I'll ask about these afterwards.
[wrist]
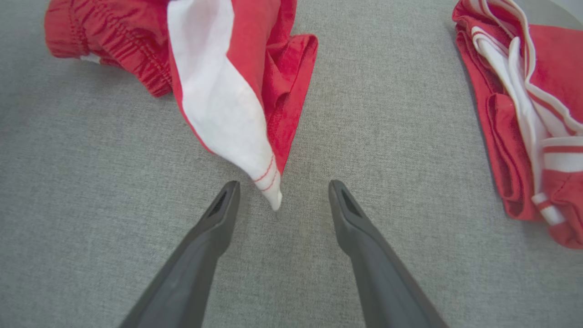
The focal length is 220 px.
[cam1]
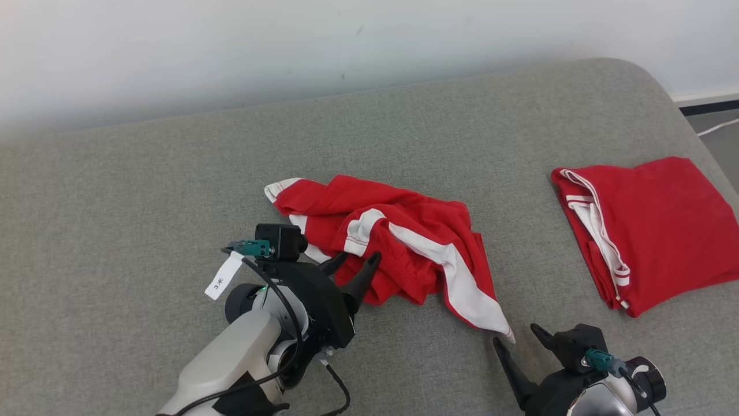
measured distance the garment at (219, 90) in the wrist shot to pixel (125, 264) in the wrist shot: 10.5 cm
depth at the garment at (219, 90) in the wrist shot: 8.8 cm
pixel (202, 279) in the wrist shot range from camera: 6.9 cm
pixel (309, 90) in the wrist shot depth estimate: 15.3 cm
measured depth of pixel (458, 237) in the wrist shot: 11.9 cm
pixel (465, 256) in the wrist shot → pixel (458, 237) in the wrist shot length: 1.0 cm
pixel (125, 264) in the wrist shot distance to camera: 11.5 cm
